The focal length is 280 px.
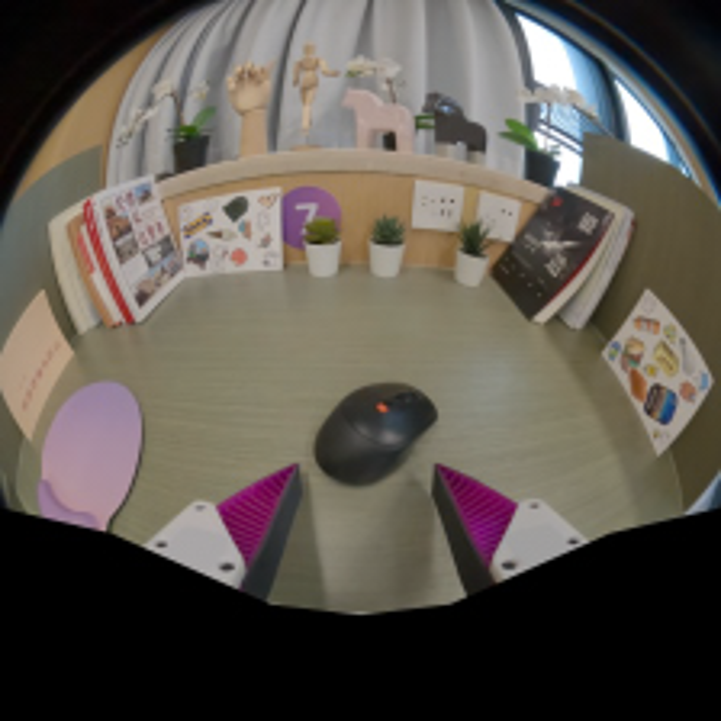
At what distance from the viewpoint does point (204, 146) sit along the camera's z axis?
371 millimetres

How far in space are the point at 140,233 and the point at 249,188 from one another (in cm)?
21.3

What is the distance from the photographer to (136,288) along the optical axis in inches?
13.16

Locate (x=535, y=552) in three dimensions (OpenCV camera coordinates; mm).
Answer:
(57, 62, 60)

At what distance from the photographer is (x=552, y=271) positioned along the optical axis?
1.164 ft

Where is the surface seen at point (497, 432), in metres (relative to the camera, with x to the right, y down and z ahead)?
(0.126, 0.068, 0.234)

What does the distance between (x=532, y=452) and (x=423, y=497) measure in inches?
4.59

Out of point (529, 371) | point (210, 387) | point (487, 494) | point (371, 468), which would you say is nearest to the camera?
point (487, 494)

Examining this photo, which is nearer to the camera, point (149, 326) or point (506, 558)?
point (506, 558)

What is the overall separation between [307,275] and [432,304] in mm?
214

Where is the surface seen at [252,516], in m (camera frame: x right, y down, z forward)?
(-0.046, 0.066, 0.098)

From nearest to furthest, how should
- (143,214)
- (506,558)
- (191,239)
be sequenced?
(506,558) → (143,214) → (191,239)

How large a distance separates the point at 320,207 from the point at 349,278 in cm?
13.6

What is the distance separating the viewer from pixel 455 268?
1.513 ft

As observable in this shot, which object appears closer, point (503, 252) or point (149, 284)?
point (149, 284)

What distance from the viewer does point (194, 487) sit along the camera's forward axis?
0.181 metres

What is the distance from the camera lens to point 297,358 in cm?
30.1

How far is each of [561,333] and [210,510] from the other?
48.5 cm

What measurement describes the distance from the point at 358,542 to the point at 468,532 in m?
0.108

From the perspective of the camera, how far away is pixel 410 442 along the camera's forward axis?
0.661 ft

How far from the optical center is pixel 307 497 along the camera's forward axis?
189mm

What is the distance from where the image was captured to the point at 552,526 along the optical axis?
0.071 m

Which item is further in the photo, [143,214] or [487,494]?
[143,214]
